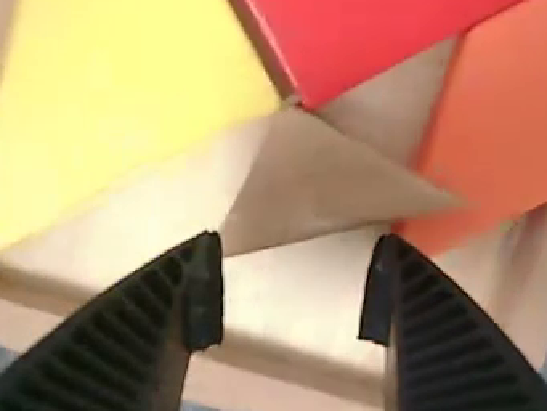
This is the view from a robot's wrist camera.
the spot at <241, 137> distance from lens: 13.7 cm
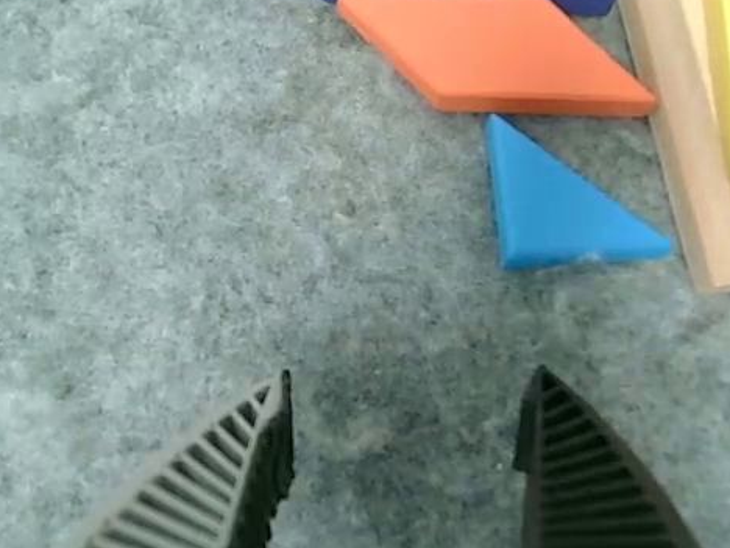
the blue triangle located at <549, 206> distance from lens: 14.8 cm
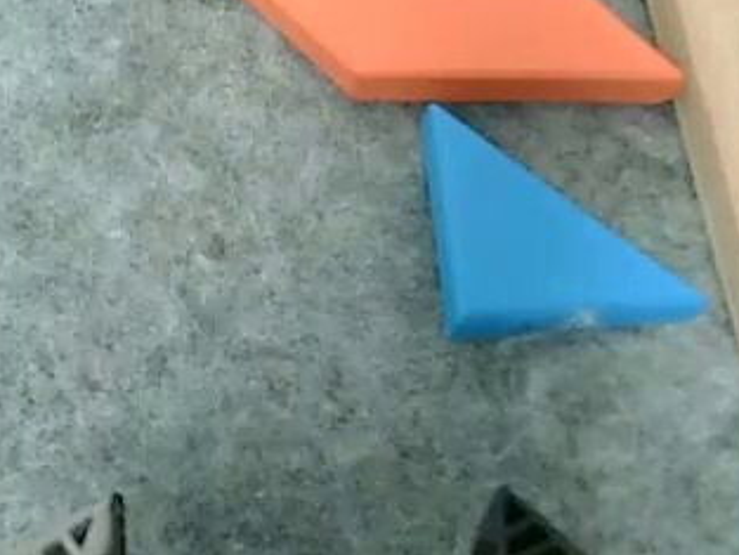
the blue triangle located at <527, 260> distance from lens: 15.1 cm
